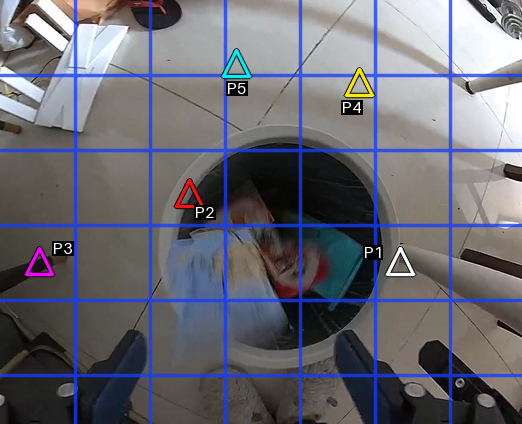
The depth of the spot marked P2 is 25.7 centimeters.
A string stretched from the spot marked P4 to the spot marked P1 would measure 38.9 centimeters.
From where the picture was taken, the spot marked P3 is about 36.2 centimeters away.
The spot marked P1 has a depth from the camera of 53.6 centimeters.
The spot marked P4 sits 53.4 centimeters from the camera.
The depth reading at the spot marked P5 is 49.9 centimeters.
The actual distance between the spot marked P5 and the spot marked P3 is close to 51.6 centimeters.
